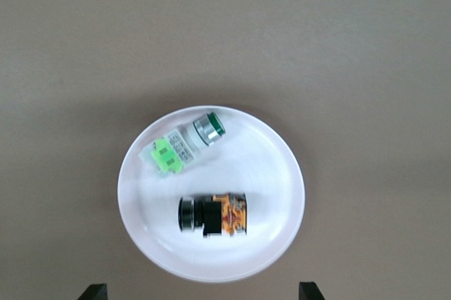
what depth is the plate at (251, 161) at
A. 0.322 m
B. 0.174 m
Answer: A.
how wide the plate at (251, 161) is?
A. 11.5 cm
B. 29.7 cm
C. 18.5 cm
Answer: C.
